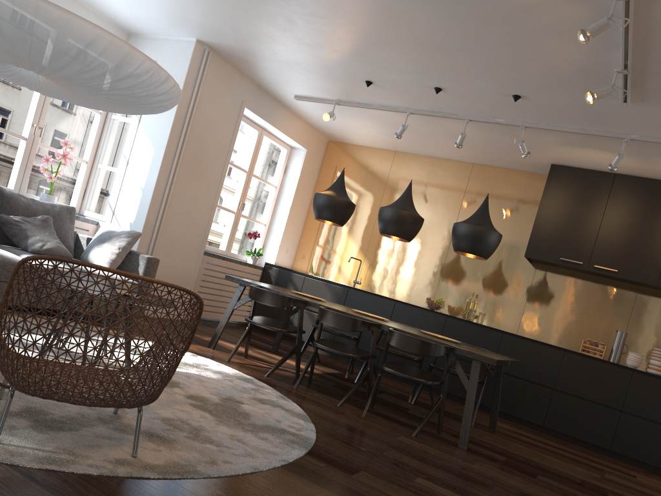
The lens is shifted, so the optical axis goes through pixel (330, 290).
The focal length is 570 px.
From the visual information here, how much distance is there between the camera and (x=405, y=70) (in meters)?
4.88

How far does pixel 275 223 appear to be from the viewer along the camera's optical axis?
776cm

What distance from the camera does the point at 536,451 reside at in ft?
15.6

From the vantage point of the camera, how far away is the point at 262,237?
7.73m

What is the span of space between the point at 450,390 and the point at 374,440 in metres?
2.83

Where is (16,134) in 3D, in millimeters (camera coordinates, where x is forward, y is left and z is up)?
(5269, 2899, 1442)

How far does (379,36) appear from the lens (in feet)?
14.4

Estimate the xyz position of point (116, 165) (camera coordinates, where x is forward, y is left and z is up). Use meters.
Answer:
(49.24, 18.46, 10.80)

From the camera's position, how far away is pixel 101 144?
600cm

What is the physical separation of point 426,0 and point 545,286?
153 inches

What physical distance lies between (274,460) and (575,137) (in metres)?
4.27

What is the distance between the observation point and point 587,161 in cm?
582

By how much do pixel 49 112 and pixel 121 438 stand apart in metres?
53.4

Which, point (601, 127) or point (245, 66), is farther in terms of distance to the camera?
point (245, 66)

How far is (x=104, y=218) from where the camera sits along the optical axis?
5.85 metres

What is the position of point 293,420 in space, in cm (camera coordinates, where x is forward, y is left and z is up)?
(344, 22, -78)

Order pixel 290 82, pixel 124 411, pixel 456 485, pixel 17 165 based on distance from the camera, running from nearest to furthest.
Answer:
pixel 124 411 → pixel 456 485 → pixel 290 82 → pixel 17 165

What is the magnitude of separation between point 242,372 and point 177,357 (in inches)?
91.0

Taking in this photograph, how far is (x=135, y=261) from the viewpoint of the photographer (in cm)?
505

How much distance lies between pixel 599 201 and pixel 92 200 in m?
28.8

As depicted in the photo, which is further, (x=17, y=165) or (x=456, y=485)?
(x=17, y=165)

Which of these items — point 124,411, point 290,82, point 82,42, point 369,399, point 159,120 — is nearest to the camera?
point 82,42

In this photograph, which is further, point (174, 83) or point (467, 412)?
point (467, 412)
